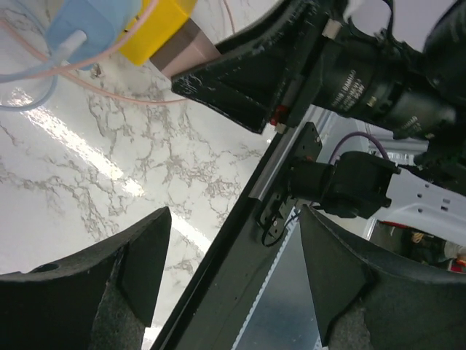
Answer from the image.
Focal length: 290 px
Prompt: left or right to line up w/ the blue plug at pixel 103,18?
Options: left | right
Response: left

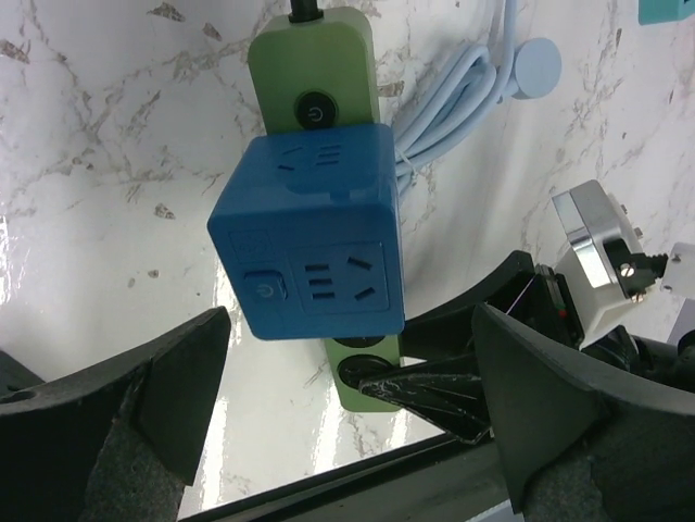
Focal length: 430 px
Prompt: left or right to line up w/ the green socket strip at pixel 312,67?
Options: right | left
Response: left

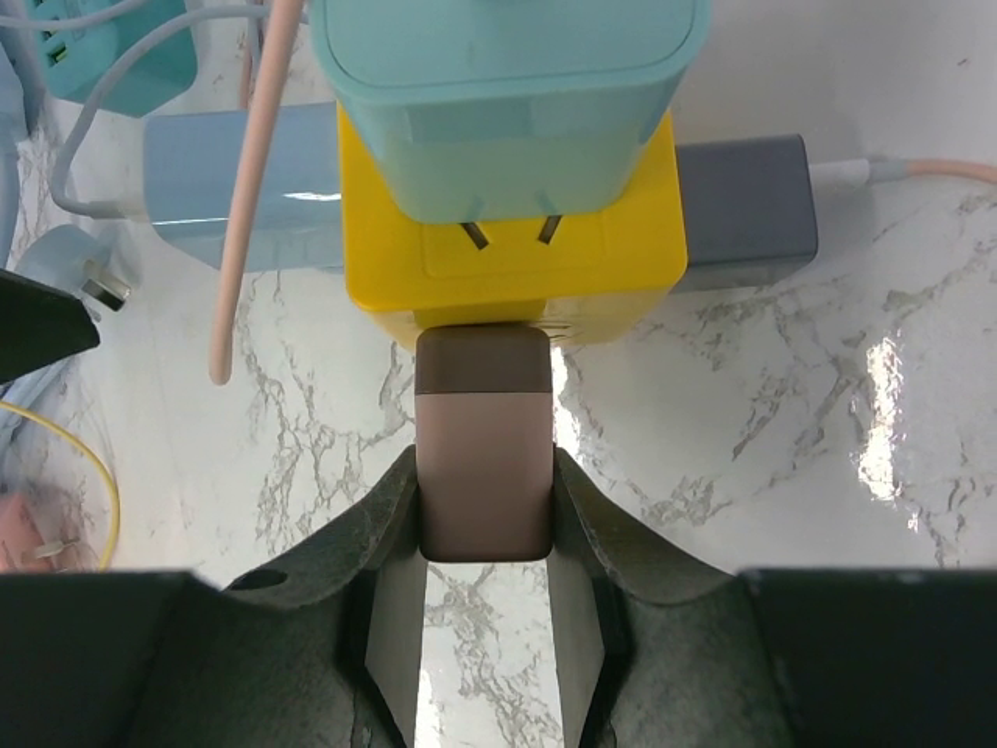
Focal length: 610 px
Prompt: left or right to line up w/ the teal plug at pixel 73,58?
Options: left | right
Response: left

